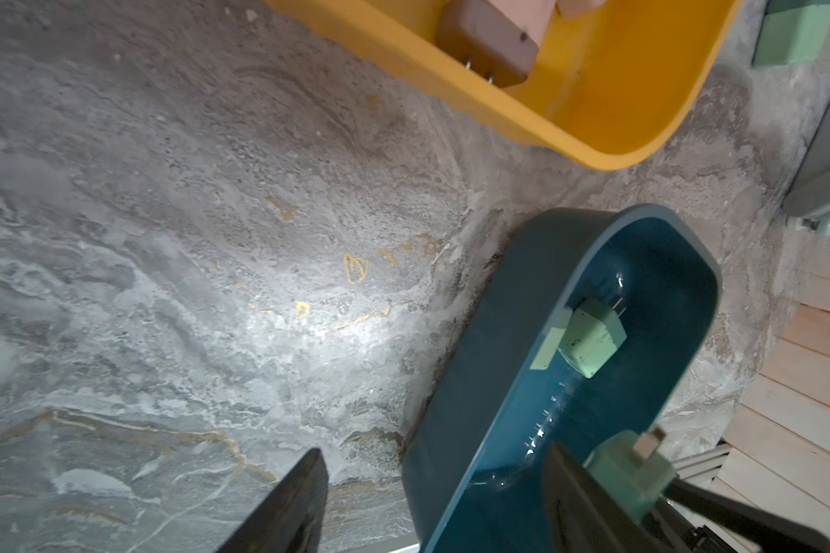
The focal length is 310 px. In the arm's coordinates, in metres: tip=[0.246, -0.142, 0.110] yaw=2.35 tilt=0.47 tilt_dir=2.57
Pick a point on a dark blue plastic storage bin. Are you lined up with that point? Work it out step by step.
Dark blue plastic storage bin: at (500, 408)
Where the gripper would land: (361, 317)
Error right in the image ≈ 0.050 m
Error up in the image ≈ -0.028 m
Image right, in the arm's axes = (cos(yaw), sin(yaw)) = (cos(2.35), sin(2.35)) = (-0.703, 0.711)
Image up, in the arm's axes = (-sin(yaw), cos(yaw)) = (-0.711, -0.703)
Move = error right × image right + error up × image up = 0.050 × (-0.703, 0.711) + (-0.028) × (-0.711, -0.703) = (-0.015, 0.055) m
New position = tip + move = (0.246, -0.142) + (-0.015, 0.055) = (0.231, -0.087) m
Distance to move = √((-0.015)² + 0.055²) = 0.057 m
Lined up (within 0.02 m)? 0.057 ≥ 0.02, so no
